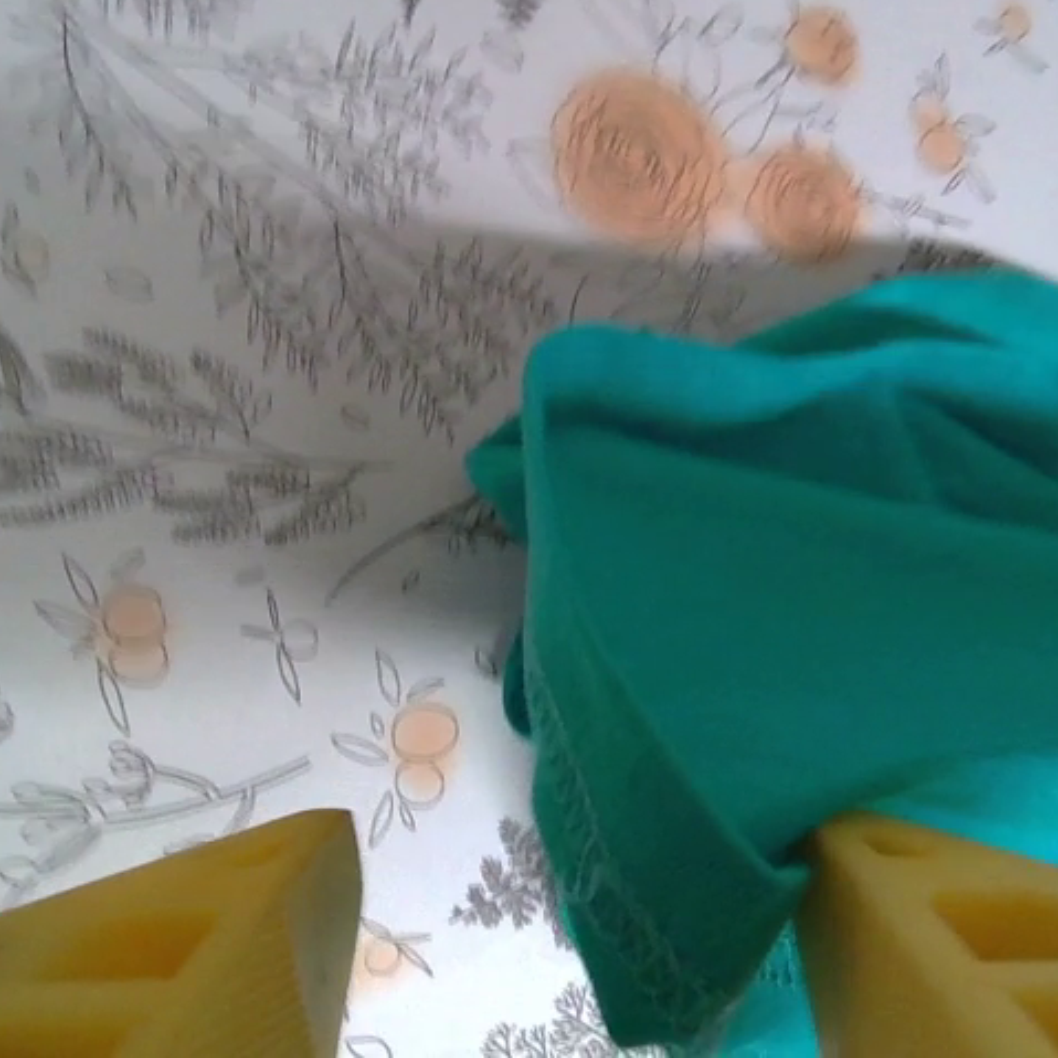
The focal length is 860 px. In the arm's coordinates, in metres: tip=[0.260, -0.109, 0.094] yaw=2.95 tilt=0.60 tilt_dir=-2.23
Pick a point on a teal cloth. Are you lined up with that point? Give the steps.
Teal cloth: at (979, 434)
Spot straight below the gripper: (450, 735)
Error right in the image ~ 0.101 m
Error up in the image ~ 0.058 m
Image right, in the arm's axes = (cos(yaw), sin(yaw)) = (cos(2.95), sin(2.95)) = (-0.982, 0.190)
Image up, in the arm's axes = (-sin(yaw), cos(yaw)) = (-0.190, -0.982)
Move = error right * image right + error up * image up = 0.101 * (-0.982, 0.190) + 0.058 * (-0.190, -0.982) = (-0.110, -0.038) m
Target = tip + move = (0.260, -0.109) + (-0.110, -0.038) = (0.150, -0.147) m
Length of the move = sqrt((-0.110)**2 + (-0.038)**2) = 0.116 m
Lined up (within 0.02 m)? 0.116 >= 0.02, so no
